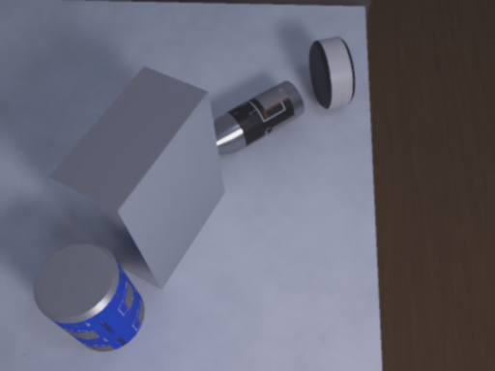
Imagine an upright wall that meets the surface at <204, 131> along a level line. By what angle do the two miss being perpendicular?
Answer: 90°
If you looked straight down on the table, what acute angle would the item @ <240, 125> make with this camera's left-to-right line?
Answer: 34°
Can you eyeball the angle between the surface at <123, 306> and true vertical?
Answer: 0°
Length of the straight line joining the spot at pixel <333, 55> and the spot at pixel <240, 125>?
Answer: 14 centimeters
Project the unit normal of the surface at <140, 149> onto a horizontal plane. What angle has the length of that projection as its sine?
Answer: 0°
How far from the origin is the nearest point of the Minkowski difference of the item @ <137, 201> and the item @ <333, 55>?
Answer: 16 centimeters
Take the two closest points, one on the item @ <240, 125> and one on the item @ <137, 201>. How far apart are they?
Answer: 1 centimeter
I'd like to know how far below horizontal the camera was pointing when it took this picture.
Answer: 59°
